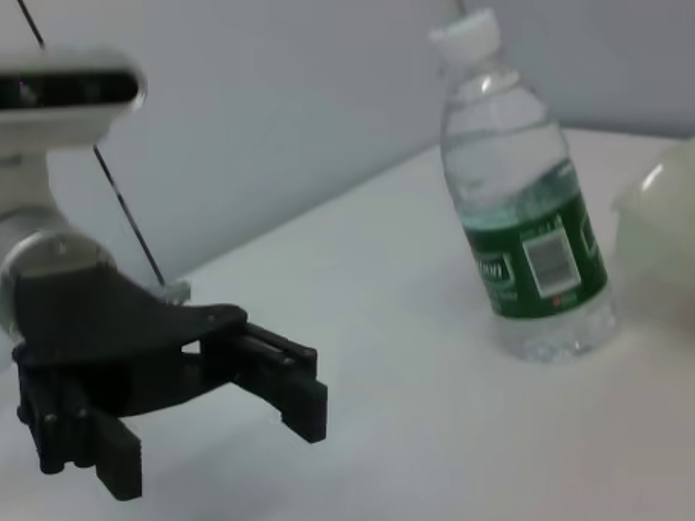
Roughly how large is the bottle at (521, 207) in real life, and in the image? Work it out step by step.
Real size ≈ 17.7 cm
Endpoints: (459, 21), (571, 356)
Apparent size = sqrt((571 - 459)^2 + (356 - 21)^2) = 353 px
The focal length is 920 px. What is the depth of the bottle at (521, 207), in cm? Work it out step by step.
Depth = focal length * real size / apparent size = 920 * 17.7 / 353 = 46.1 cm
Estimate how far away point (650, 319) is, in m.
0.475
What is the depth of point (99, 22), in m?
0.798
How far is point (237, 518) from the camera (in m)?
0.460
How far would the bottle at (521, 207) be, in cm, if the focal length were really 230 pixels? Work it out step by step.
Depth = focal length * real size / apparent size = 230 * 17.7 / 353 = 11.5 cm
